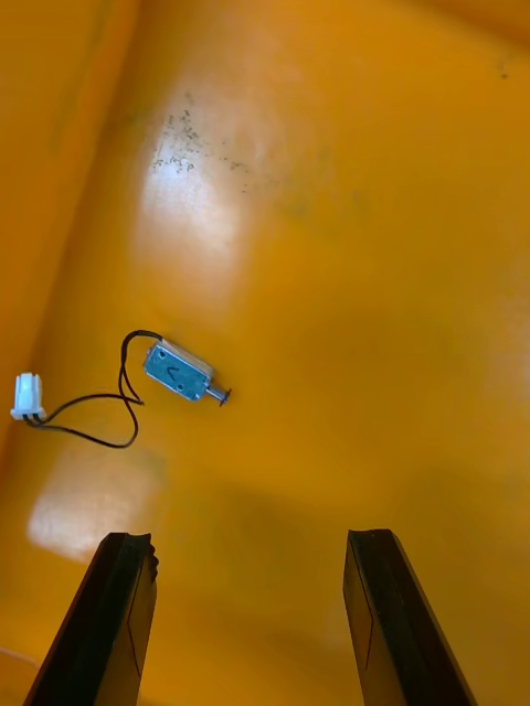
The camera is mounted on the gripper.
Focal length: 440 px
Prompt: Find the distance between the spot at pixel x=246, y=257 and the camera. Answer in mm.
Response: about 141 millimeters

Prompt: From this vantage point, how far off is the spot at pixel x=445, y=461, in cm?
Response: about 15.1 centimeters

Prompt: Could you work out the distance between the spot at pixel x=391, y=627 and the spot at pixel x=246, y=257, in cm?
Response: about 10.5 centimeters

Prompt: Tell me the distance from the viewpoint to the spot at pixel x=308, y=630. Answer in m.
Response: about 0.165 meters

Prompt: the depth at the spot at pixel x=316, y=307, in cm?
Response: about 14.3 centimeters

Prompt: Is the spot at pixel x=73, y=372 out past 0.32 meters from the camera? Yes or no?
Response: no

